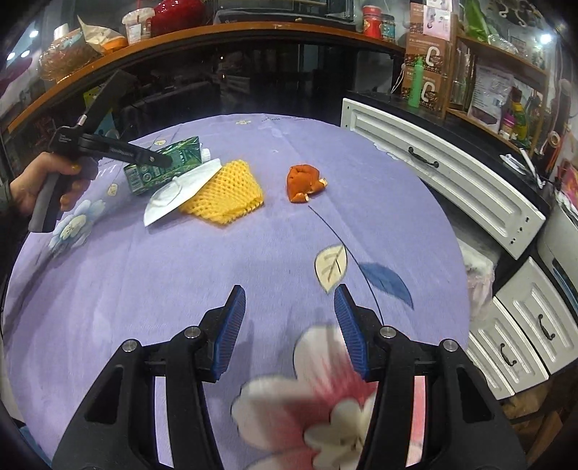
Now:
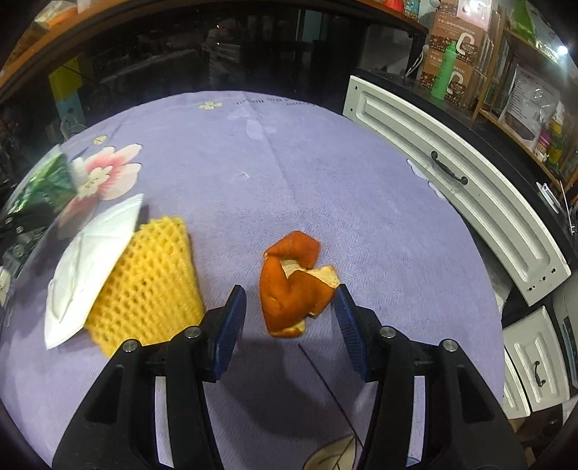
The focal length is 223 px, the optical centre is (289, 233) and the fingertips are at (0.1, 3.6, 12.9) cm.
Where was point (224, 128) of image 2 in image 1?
[257, 134]
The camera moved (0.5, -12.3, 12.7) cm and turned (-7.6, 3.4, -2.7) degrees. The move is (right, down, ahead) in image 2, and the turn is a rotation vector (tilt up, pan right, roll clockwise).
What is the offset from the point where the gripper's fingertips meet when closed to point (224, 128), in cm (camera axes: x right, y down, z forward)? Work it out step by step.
Same point in image 1: (257, 134)
Lens distortion: too large to triangulate
Depth by eye ≈ 24.6 cm
Right of the camera ≈ -8.0 cm
Down from the camera ≈ -13.0 cm
From the fingertips = (right, down, depth) - fingertips = (-8.0, -13.0, 24.6) - (0.1, 3.6, 12.9) = (-8.1, -16.6, 11.7) cm
Between the fingers? no
